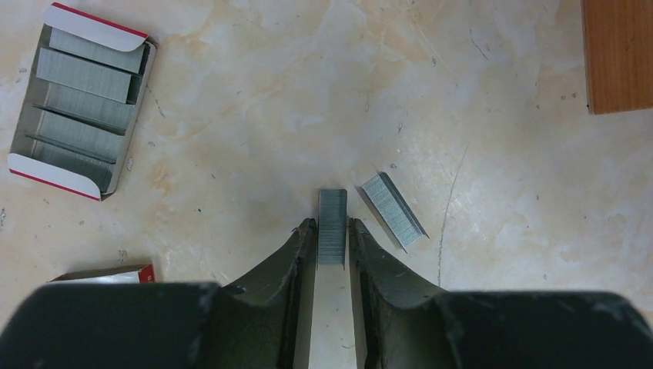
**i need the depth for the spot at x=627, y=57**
13.3 cm

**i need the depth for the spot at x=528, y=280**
16.2 cm

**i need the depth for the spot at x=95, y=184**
13.4 cm

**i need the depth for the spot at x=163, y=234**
15.1 cm

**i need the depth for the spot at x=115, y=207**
14.8 cm

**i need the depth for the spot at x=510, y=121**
15.4 cm

